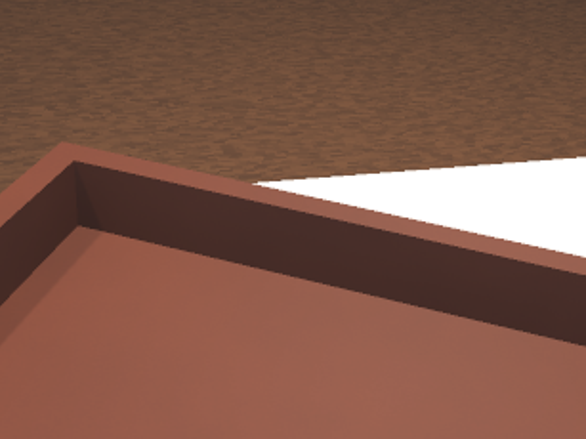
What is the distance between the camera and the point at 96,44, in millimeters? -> 2515 mm
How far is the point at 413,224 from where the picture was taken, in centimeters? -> 20.5 cm
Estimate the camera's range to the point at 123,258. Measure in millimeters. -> 218 mm
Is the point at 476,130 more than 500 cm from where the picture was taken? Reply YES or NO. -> NO
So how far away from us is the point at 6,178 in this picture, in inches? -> 73.4 in
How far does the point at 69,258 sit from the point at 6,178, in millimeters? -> 1745 mm
